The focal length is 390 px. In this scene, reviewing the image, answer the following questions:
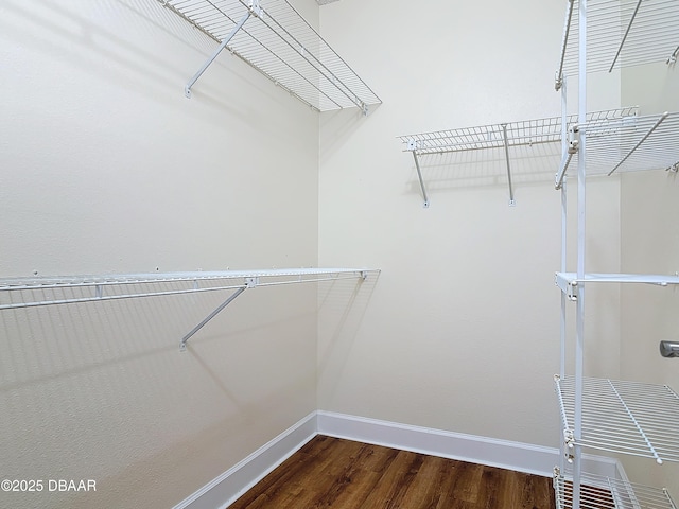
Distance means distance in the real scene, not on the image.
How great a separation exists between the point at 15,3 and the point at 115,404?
1190 millimetres

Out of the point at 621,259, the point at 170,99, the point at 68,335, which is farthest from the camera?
the point at 621,259

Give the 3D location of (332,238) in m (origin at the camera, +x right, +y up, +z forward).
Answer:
(-0.04, 0.11, 2.54)

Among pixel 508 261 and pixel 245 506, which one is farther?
pixel 508 261

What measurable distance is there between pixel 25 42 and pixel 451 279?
2.01 m

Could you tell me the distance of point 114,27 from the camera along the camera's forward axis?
1.29m

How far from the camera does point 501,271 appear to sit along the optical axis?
83.6 inches

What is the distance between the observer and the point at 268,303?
207 cm

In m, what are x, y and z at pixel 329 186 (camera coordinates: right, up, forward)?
(-0.07, 0.44, 2.55)

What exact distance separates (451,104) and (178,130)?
58.6 inches

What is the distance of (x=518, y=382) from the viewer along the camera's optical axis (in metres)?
2.08

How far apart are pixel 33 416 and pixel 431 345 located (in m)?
1.81

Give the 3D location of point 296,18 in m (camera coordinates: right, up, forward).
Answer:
(-0.25, 1.40, 2.34)

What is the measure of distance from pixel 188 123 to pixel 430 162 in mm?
1337

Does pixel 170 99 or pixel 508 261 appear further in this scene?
pixel 508 261

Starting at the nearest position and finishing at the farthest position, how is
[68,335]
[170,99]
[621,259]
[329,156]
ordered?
[68,335] → [170,99] → [621,259] → [329,156]

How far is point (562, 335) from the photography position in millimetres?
1463

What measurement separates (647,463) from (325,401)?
5.37ft

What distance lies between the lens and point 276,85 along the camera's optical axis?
2.13 meters

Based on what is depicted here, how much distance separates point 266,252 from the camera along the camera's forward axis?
80.8 inches

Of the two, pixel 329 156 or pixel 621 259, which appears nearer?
pixel 621 259

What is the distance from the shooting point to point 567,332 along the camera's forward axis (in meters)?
1.97

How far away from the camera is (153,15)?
1.43 metres
